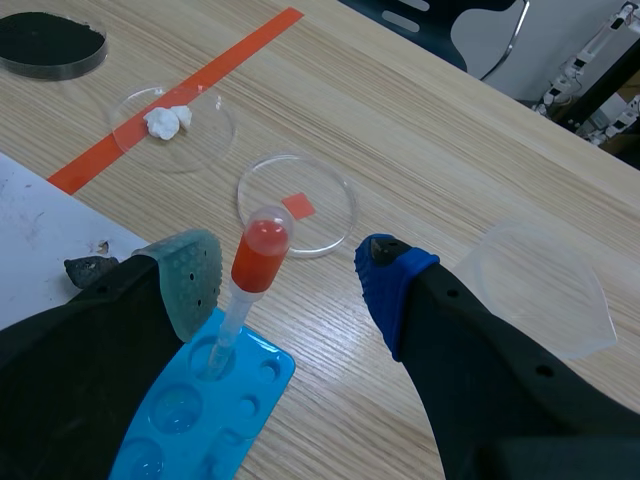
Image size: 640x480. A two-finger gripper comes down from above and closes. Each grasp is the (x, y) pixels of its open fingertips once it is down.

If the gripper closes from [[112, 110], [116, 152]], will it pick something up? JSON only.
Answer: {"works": false, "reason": "misses"}

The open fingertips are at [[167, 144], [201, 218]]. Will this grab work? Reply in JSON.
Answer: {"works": false, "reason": "misses"}

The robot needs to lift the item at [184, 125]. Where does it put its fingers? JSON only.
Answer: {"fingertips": [[155, 99], [181, 158]]}

